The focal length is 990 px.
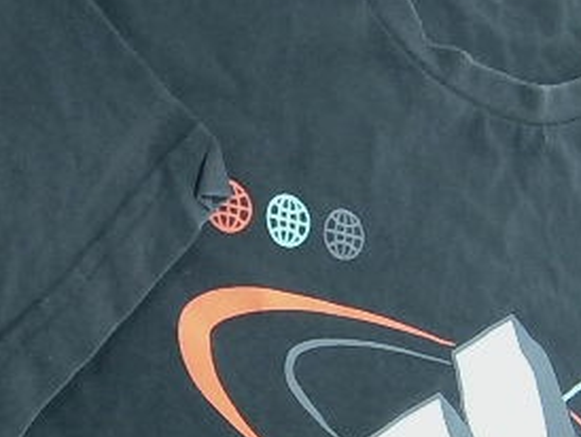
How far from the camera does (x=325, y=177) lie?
1.120ft

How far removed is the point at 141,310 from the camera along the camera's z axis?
0.955ft

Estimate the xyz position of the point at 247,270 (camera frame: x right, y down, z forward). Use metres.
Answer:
(-0.014, 0.017, 0.316)

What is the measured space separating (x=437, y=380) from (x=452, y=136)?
9.1cm

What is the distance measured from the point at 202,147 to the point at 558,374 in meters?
0.175

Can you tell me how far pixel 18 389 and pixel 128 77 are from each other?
0.100 metres

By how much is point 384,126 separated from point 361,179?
0.90 inches

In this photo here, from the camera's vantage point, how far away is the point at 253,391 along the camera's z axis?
0.309 meters

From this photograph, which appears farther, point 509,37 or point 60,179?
point 509,37

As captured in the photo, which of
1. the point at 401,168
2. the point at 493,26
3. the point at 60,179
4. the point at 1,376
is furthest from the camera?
the point at 493,26

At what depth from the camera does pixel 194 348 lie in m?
0.299

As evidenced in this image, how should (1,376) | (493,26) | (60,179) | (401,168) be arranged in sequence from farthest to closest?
(493,26), (401,168), (60,179), (1,376)

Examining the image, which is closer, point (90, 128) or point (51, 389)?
point (51, 389)

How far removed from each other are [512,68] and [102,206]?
0.196 metres

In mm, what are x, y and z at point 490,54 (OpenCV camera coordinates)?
(77, -63, 403)

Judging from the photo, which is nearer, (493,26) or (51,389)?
(51,389)

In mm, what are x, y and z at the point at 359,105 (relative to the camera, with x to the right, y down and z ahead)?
(24, -39, 355)

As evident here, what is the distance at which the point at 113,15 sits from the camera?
303mm

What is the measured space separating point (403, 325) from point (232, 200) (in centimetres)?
8.0

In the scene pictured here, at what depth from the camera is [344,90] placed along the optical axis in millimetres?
352

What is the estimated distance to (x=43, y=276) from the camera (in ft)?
0.878

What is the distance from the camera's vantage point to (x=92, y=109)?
0.942 feet

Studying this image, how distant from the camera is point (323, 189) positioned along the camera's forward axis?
340mm
